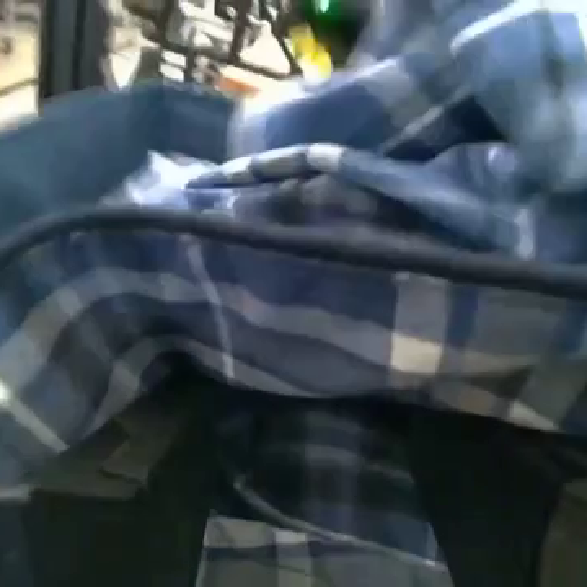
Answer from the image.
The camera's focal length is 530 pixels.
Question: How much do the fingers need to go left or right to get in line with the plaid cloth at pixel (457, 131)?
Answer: right: 2.0 centimeters

